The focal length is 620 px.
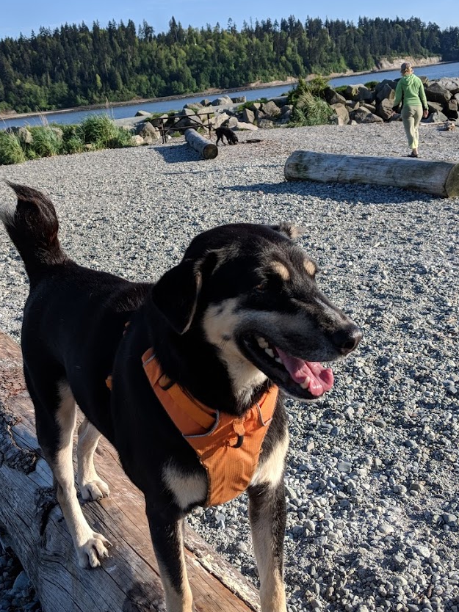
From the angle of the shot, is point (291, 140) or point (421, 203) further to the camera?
point (291, 140)

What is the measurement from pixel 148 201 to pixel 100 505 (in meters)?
11.4

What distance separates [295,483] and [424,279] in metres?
4.31

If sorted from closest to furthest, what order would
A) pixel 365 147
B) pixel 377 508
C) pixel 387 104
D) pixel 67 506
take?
pixel 67 506 → pixel 377 508 → pixel 365 147 → pixel 387 104

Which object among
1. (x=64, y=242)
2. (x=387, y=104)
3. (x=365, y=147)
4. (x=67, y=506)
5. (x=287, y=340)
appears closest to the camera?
(x=287, y=340)

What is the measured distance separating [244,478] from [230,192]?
1225 cm

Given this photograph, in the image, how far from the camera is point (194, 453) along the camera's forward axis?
7.62ft

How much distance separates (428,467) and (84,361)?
8.58 ft

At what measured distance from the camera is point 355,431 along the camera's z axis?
4792 millimetres

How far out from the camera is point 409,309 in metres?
6.88

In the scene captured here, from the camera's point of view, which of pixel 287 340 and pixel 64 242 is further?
pixel 64 242

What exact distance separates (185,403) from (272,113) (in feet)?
109

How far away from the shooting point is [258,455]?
7.97ft

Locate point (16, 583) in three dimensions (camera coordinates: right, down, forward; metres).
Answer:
(-1.22, 1.59, 3.55)

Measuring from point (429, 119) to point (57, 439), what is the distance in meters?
26.7

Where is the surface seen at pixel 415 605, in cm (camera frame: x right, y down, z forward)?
(94, 151, 317)

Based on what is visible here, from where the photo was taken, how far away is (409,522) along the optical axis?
12.5 feet

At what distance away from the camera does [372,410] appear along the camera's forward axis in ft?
16.5

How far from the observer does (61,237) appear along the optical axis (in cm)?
1155

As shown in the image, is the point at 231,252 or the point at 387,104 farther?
the point at 387,104

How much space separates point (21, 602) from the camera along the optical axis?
3421 mm

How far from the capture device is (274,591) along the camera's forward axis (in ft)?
8.22

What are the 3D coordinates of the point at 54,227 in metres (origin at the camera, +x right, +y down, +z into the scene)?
(-1.00, -0.45, 3.56)
